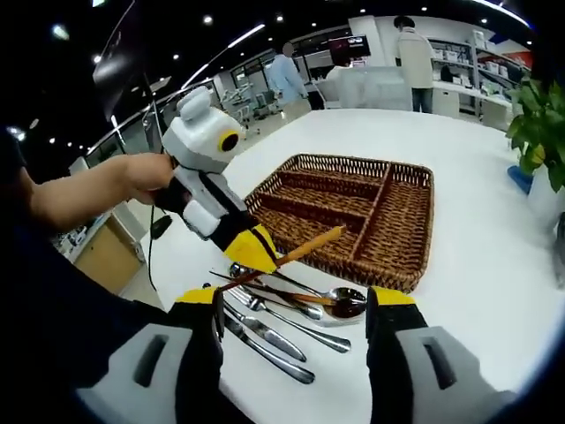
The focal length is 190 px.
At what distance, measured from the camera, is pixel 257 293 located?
268 millimetres

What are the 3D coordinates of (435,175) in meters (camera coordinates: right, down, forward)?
(0.344, -0.074, 0.347)

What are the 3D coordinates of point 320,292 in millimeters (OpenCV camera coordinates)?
(39, 125, 244)

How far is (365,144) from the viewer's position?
548 mm

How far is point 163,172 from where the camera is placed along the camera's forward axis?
14.8 cm

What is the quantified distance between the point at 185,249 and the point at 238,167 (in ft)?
1.253

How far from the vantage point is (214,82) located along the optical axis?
16.120 feet

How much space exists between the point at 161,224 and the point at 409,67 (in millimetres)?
2442

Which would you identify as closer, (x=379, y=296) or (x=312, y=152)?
(x=379, y=296)

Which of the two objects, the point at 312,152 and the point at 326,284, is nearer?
the point at 326,284

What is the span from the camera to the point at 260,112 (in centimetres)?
471.5

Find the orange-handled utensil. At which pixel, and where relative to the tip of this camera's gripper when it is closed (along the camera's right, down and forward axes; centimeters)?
(300, 252), offset (-0.4, -1.2, 4.2)

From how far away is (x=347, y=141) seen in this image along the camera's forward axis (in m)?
0.595

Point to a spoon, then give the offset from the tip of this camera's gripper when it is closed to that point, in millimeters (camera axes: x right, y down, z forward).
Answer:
[340, 302], offset (49, 67, 79)

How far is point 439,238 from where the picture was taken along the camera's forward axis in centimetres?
23.7

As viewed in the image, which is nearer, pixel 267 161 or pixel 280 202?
pixel 280 202

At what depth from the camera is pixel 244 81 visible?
202.63 inches

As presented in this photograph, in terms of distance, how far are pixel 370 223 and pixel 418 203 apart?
13.2 centimetres

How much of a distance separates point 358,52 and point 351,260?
3.014 meters
